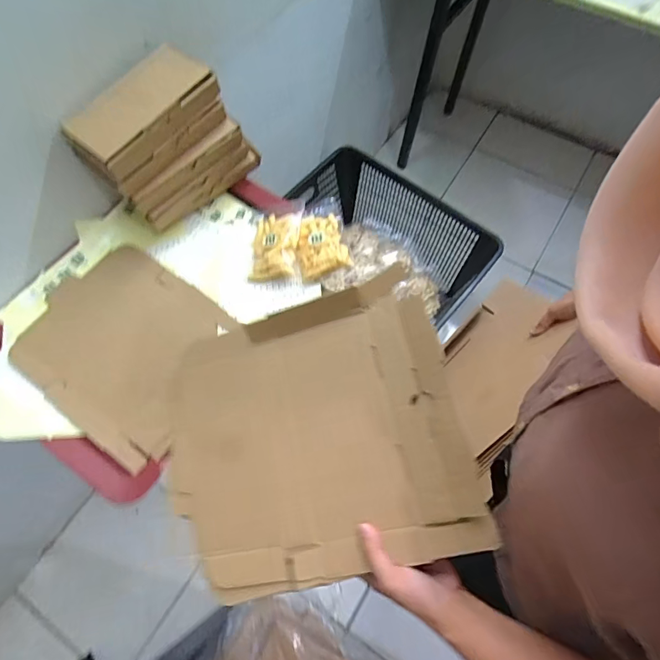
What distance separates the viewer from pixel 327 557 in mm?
380

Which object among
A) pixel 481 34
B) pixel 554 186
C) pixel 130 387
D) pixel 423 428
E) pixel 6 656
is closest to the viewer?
pixel 423 428

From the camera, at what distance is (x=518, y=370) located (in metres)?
0.63

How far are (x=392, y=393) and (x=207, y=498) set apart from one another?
0.22 meters

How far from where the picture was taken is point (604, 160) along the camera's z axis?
1.67m

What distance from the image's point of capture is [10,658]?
104.4 centimetres

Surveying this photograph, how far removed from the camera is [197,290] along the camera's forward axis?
26.21 inches

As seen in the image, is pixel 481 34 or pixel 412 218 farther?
pixel 481 34

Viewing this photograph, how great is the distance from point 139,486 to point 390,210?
1.05m

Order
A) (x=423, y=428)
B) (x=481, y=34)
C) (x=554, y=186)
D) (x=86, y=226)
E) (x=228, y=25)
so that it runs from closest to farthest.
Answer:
(x=423, y=428) < (x=86, y=226) < (x=228, y=25) < (x=481, y=34) < (x=554, y=186)

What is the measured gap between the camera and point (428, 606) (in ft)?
1.12

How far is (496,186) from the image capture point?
165.8 centimetres

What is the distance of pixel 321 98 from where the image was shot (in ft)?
4.20

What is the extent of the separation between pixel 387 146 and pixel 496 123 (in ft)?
1.47

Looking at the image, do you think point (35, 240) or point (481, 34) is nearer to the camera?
point (35, 240)

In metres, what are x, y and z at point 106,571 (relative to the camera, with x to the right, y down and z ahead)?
(-0.599, 0.647, 1.114)

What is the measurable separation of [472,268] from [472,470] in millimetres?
994

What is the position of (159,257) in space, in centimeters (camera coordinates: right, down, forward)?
(-27.8, -11.8, 68.1)

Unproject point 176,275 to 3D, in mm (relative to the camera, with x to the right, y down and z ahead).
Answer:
(-246, -88, 670)

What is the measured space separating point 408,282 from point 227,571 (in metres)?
1.06

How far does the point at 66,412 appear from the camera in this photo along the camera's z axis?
0.60 m

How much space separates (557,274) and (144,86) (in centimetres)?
136.2

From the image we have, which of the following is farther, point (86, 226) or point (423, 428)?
point (86, 226)
